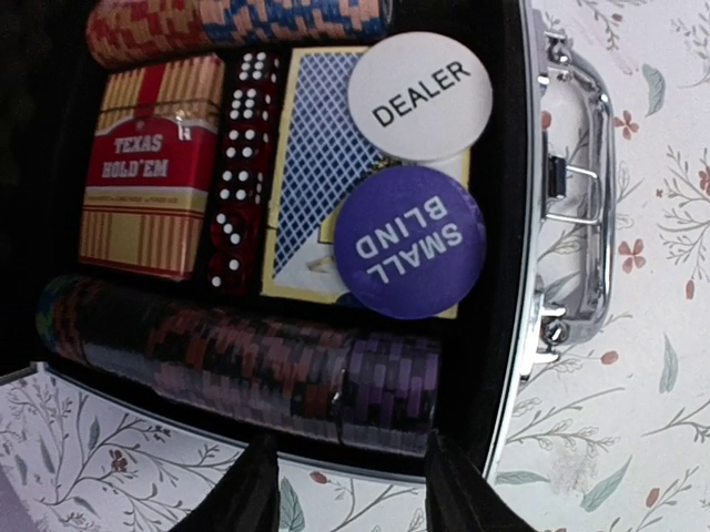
Sweeping upward from the bottom border of the picture, would the white DEALER disc be reached after the purple chip at 411,227? Answer in JSON.
Answer:
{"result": "yes"}
If detections are sorted by top-left-origin y in descending order, which comes first, the purple chip at 411,227 or the white DEALER disc? Answer in JSON.
Answer:
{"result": "the purple chip"}
